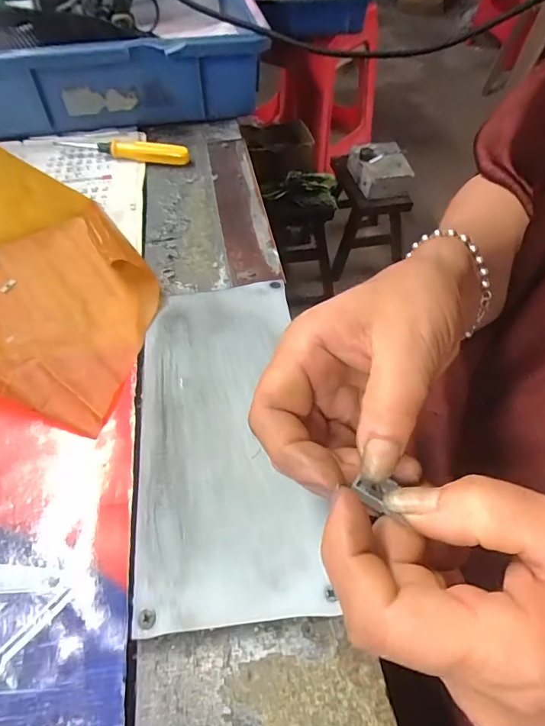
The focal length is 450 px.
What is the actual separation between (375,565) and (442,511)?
0.032 meters

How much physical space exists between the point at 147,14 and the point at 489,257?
60.0cm

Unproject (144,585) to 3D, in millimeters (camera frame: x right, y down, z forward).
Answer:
(-56, 97, 197)

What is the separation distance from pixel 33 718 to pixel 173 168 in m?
0.398

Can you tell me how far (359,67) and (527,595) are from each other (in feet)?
5.271

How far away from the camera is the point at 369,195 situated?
1136mm

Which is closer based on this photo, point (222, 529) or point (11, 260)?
point (222, 529)

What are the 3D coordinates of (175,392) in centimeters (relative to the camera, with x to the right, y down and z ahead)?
(-5.5, 1.6, 26.0)

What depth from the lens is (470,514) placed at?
145mm

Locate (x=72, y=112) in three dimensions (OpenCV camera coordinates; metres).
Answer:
(-0.195, -0.244, 0.439)

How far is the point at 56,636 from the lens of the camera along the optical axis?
19.1 cm

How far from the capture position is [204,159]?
0.422 m

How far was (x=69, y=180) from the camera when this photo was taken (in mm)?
409

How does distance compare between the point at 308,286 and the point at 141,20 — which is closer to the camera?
the point at 141,20

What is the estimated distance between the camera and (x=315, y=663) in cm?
18.7

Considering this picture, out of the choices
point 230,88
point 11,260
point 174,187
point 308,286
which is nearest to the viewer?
point 11,260

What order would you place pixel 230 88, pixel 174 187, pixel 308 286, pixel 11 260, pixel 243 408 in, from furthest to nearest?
pixel 308 286 > pixel 230 88 > pixel 174 187 > pixel 11 260 > pixel 243 408

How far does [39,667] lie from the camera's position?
0.606ft

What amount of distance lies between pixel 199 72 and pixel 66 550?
428 millimetres

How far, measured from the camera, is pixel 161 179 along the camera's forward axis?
407 millimetres

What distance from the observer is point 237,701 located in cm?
18.1

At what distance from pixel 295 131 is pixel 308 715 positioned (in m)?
1.254

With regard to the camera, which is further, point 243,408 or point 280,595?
point 243,408
